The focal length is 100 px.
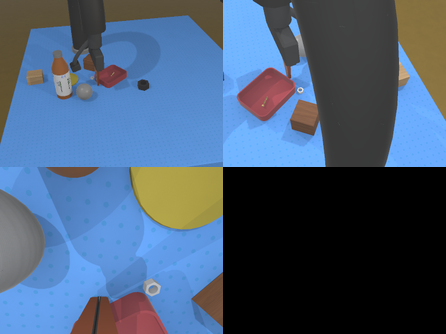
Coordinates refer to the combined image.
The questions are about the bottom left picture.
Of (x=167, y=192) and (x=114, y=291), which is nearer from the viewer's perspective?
(x=167, y=192)

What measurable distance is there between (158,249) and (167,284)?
0.127 ft

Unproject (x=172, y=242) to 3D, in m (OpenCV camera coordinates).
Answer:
(0.051, -0.007, 0.088)

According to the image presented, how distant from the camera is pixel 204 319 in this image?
4.50 inches

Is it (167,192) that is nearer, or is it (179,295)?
(167,192)

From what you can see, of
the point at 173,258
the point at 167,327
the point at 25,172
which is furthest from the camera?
the point at 167,327

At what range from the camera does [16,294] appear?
92 mm

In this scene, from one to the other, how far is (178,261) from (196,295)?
43 mm

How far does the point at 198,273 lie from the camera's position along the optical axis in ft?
0.32

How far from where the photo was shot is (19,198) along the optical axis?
0.07 m

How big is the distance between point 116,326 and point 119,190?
0.12m

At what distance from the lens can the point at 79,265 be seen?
88mm

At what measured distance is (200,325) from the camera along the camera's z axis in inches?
4.60

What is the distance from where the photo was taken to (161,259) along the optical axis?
92 millimetres

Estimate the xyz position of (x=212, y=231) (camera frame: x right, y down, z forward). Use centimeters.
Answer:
(8.5, -1.6, 8.7)

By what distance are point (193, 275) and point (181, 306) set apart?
1.42 inches

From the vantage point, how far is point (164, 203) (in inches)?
2.96

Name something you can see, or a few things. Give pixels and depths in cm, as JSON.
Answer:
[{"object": "nut", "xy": [153, 290], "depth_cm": 9.6}]
